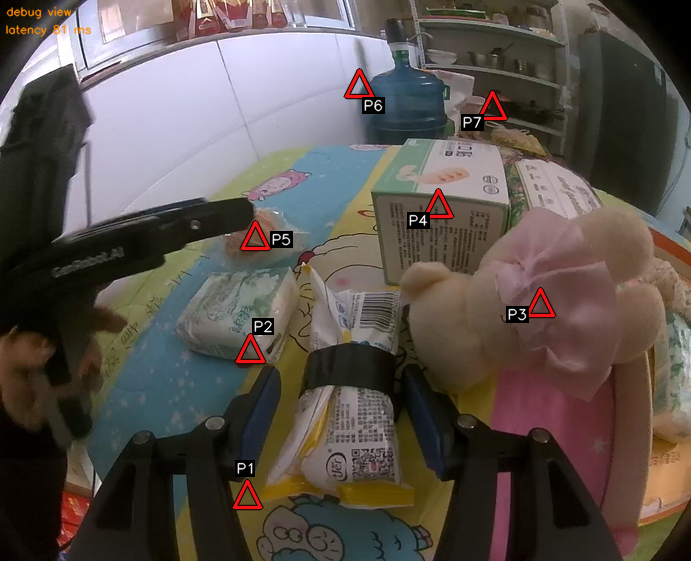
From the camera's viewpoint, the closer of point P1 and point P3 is point P3.
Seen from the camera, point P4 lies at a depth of 4.2 inches.
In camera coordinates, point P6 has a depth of 25.9 inches.
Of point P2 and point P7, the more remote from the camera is point P7.
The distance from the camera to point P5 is 6.3 inches.
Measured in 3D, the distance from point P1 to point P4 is 6.5 inches.
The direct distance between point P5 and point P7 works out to 76.5 inches.
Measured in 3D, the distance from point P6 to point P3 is 37.0 inches.
